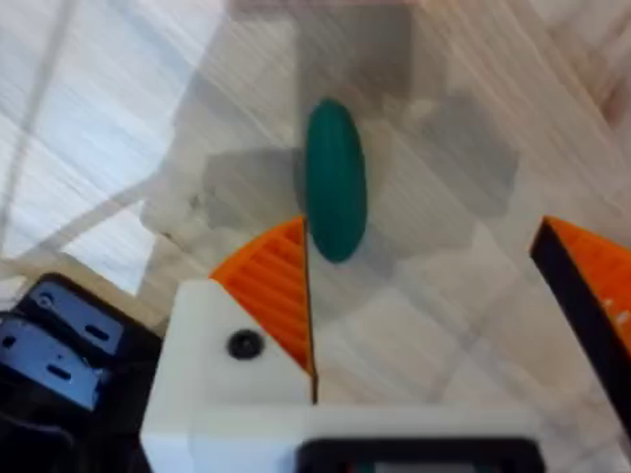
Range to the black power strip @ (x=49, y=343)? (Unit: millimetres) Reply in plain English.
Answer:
It's about 284 mm away.
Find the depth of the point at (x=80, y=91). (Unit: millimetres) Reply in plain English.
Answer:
Maybe 252 mm.
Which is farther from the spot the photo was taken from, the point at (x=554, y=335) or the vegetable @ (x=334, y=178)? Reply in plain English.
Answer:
The point at (x=554, y=335) is more distant.
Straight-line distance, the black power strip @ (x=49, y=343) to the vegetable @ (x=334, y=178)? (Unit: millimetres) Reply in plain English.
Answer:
Estimated: 197 mm.
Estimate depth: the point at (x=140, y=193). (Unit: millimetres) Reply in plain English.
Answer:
Its depth is about 274 mm.
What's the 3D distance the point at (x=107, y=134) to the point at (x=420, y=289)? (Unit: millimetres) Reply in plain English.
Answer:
I'd say 210 mm.
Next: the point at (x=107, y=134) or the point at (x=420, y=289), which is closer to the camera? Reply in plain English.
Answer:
The nearer one is the point at (x=107, y=134).
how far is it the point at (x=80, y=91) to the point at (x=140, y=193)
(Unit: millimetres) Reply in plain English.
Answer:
I get 61 mm.
